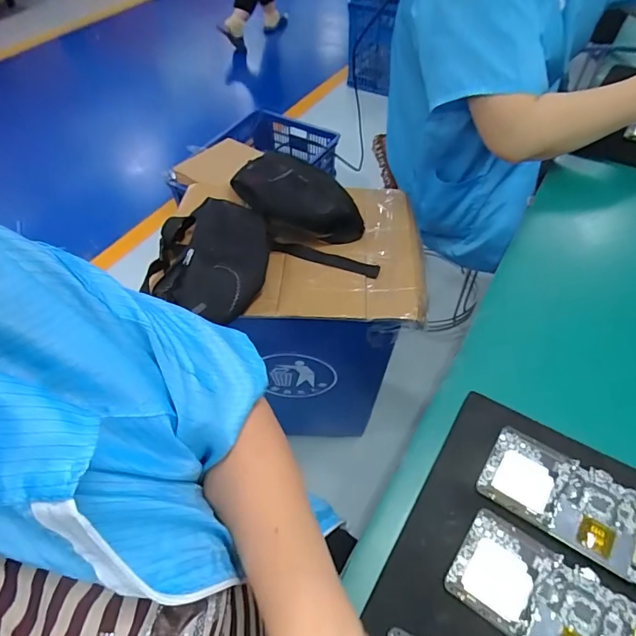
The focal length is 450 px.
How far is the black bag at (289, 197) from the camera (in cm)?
84.6
